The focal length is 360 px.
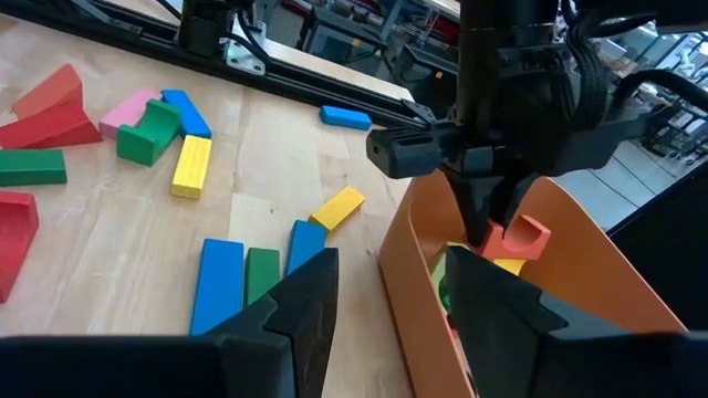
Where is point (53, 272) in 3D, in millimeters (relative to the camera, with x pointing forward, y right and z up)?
(221, -188, -45)

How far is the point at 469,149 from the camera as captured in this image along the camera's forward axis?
0.22 meters

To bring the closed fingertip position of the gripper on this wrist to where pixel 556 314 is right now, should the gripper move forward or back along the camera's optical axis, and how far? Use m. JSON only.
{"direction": "back", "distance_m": 0.044}

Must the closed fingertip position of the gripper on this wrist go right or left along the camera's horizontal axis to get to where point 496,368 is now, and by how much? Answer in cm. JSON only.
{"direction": "right", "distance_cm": 1.8}

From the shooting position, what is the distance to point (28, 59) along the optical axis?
34.1 cm

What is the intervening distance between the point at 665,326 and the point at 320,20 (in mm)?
1855

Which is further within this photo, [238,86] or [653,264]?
[653,264]

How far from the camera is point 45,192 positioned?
0.26 m

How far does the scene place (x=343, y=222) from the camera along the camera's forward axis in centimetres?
35.9

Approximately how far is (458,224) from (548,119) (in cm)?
21.3

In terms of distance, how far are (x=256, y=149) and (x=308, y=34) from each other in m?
1.73

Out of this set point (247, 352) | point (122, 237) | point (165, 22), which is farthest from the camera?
point (165, 22)

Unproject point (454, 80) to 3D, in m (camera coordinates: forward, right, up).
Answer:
(2.173, 0.594, 0.734)

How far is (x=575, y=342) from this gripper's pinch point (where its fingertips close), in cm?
6.0

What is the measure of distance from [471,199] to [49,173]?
302 millimetres

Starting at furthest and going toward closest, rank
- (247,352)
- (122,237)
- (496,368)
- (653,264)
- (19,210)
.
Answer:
1. (653,264)
2. (122,237)
3. (19,210)
4. (496,368)
5. (247,352)

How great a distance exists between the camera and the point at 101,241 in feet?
0.81

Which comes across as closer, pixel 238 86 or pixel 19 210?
pixel 19 210

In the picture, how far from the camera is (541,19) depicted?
0.20 meters

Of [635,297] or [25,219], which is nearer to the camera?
[25,219]

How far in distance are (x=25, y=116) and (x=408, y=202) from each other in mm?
319

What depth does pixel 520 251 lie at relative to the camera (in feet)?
0.96

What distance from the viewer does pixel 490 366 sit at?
0.08 m

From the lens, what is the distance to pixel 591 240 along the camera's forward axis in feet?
1.08

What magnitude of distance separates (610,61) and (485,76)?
3687 millimetres

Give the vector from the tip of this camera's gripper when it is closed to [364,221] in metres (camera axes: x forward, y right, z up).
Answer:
(0.269, -0.002, -0.003)

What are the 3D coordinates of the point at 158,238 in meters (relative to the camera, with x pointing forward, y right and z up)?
(0.266, -0.148, -0.028)
